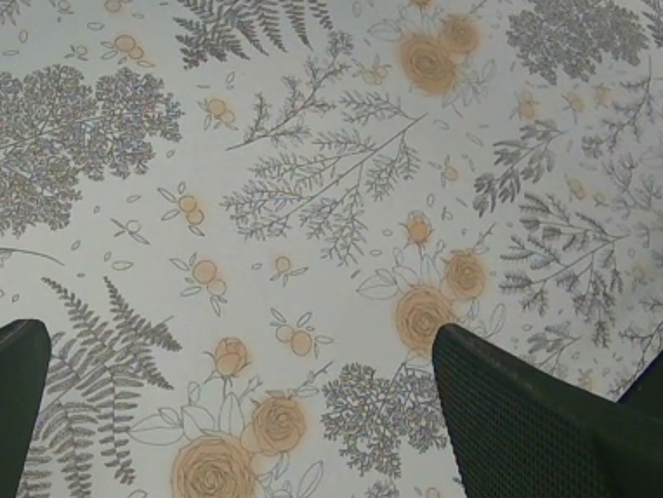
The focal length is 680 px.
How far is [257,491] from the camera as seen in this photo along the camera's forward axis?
31.1 cm

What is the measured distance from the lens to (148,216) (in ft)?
1.080

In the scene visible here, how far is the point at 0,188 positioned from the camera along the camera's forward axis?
0.300m

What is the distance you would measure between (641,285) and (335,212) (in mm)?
221

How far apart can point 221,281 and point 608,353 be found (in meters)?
0.248

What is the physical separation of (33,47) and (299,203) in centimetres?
16.0

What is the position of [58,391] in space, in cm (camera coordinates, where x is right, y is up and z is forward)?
(-11.9, -6.2, 28.4)

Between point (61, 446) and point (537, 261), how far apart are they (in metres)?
0.296

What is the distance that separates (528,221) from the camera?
44.3 centimetres

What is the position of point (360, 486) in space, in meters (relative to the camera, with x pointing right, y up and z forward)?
(0.013, -0.116, 0.335)

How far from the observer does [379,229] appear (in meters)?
0.389

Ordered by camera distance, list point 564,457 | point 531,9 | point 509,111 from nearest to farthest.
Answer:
point 564,457 → point 509,111 → point 531,9

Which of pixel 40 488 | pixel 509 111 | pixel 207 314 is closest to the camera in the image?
pixel 40 488

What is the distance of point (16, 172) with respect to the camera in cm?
30.6

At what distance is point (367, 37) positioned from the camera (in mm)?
432

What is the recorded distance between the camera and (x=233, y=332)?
0.331m

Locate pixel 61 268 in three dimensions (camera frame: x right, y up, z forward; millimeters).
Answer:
(-125, -9, 302)

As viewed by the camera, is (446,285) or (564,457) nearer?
(564,457)

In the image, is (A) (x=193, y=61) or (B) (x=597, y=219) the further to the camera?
(B) (x=597, y=219)

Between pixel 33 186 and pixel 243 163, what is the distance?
110 mm

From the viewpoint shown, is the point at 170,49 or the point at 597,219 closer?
the point at 170,49

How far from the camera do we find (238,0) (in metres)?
0.397
